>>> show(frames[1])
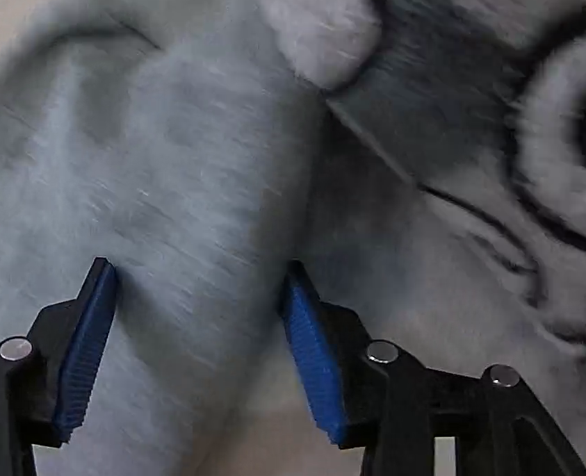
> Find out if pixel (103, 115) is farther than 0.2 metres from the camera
No.
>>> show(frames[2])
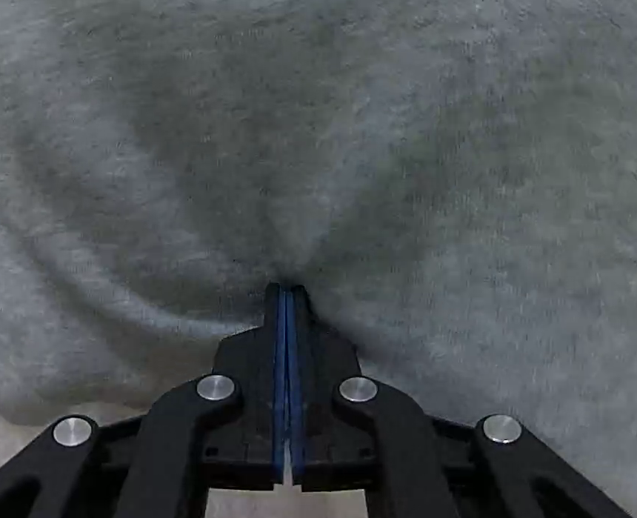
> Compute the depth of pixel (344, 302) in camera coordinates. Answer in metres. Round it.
~0.12 metres.
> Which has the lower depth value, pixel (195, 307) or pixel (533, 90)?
Pixel (533, 90).
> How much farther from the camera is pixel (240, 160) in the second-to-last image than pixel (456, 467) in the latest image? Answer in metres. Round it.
0.04 metres.
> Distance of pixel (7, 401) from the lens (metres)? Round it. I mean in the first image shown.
~0.06 metres.
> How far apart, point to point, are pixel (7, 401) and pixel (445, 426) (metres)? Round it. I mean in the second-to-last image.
~0.08 metres.
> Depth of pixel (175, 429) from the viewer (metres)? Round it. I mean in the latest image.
~0.07 metres.
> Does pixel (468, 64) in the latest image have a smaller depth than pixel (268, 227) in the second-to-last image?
Yes.
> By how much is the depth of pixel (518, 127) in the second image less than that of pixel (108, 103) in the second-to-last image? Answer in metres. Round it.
0.04 metres.
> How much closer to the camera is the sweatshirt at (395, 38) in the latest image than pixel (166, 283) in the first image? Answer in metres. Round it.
0.03 metres.
